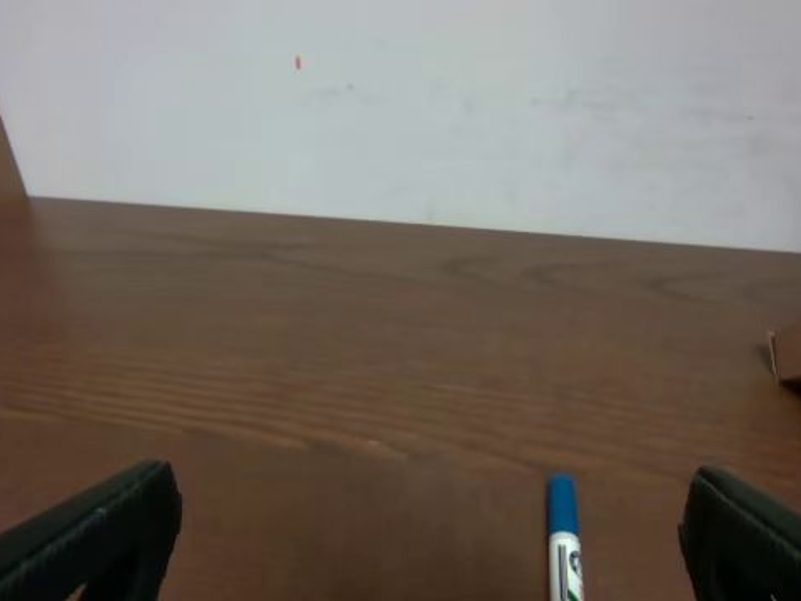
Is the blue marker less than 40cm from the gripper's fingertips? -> yes
